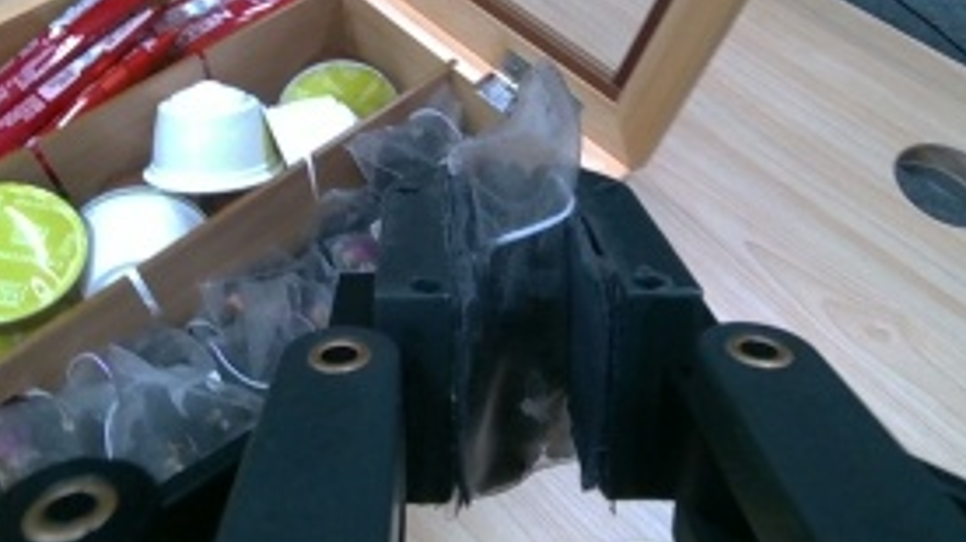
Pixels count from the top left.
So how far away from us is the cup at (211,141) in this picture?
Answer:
275 mm.
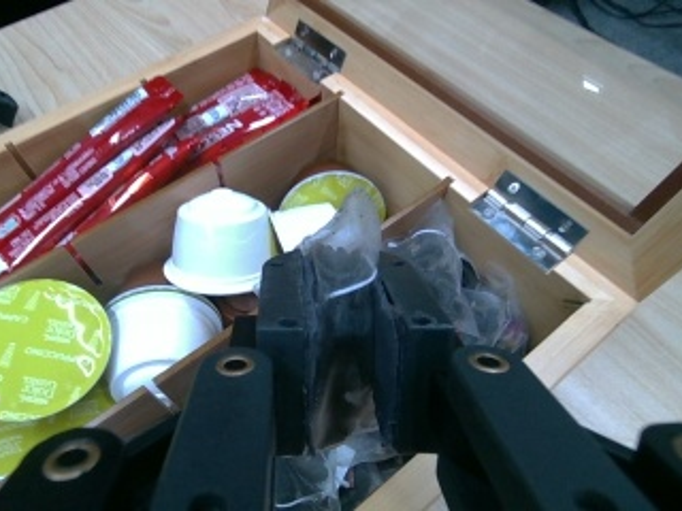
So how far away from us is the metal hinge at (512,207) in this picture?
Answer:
181 mm.
